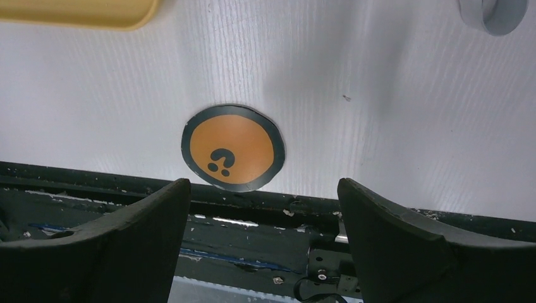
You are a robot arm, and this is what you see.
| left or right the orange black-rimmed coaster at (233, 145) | Left |
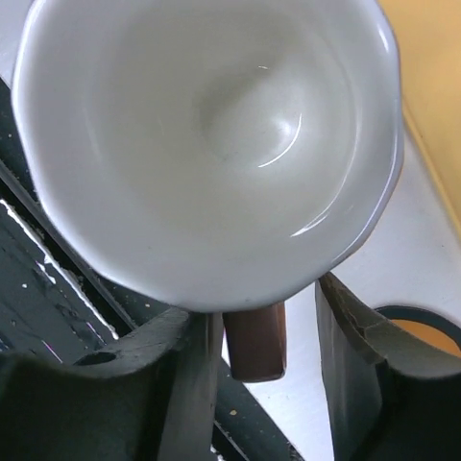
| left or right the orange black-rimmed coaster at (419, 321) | Right |
